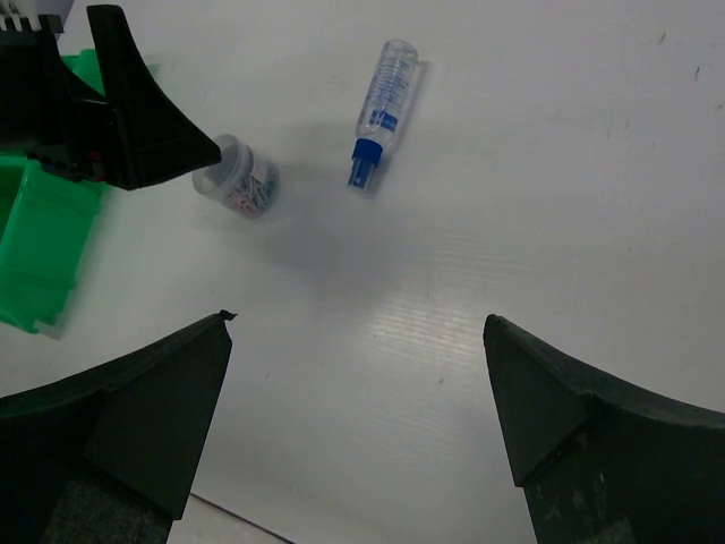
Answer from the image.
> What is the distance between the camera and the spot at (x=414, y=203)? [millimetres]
Depth: 352 millimetres.
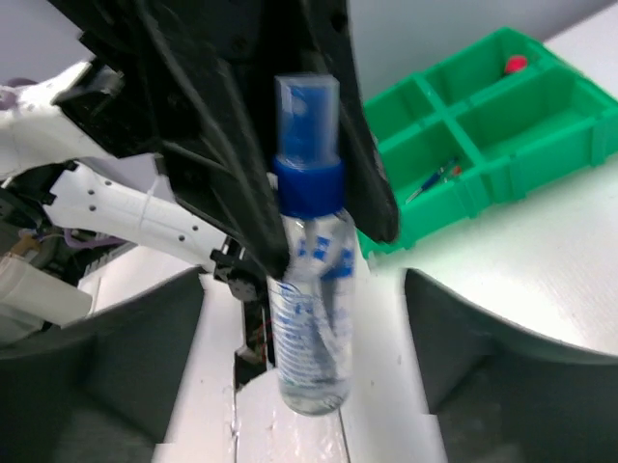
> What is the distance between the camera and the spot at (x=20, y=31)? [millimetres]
Depth: 571 millimetres.
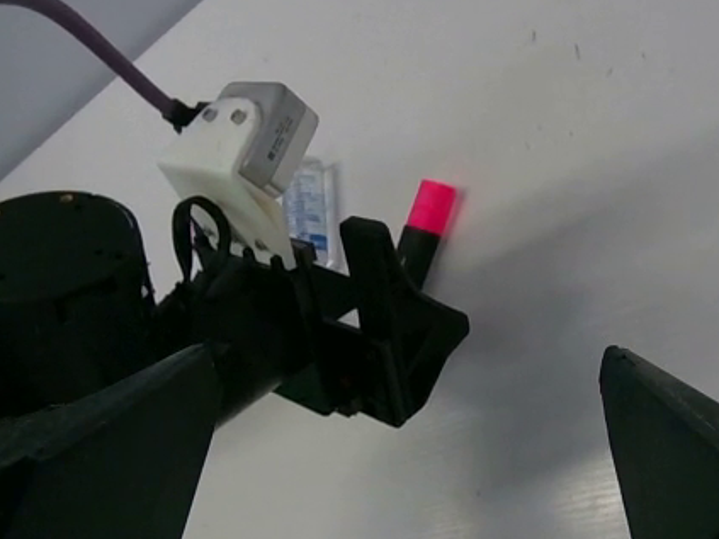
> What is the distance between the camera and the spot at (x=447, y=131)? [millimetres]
Depth: 446 millimetres.
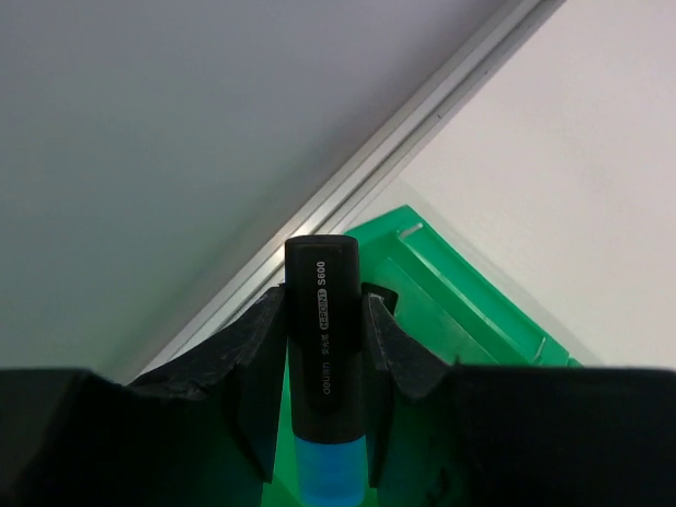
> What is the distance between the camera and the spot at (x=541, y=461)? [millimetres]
Depth: 30 millimetres.
